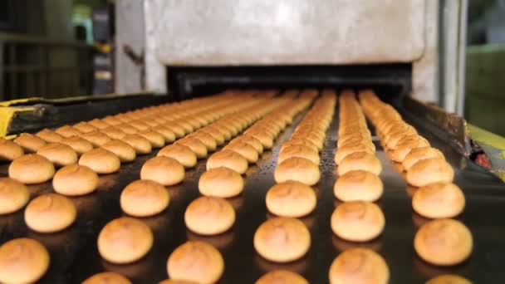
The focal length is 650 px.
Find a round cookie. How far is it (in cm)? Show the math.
Location: (443, 242)
Edge pixels: (414, 242), (473, 242)
Size in pixels = 473 - 414 = 59 px
Real size ≈ 5.5 cm
Distance = focal length · real size / size in pixels = 650 · 5.5 / 59 = 60.6 cm
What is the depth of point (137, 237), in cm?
62.6
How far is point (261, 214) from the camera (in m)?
0.714
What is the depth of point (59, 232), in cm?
67.3
